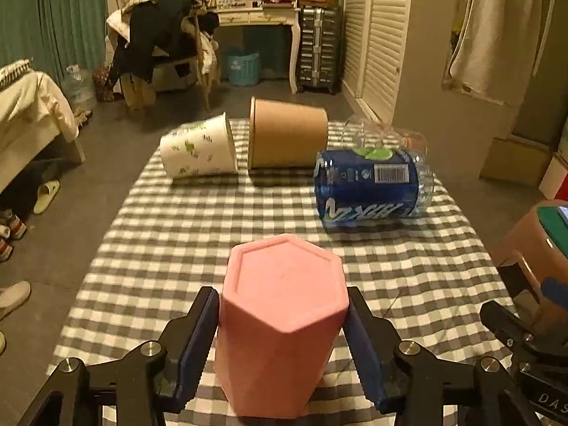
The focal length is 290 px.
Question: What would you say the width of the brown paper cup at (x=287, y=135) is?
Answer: Roughly 8.6 centimetres

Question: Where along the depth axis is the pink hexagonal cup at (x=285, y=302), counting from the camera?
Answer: Roughly 10.4 centimetres

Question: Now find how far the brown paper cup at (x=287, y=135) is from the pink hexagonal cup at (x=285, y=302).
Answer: Roughly 23.8 centimetres

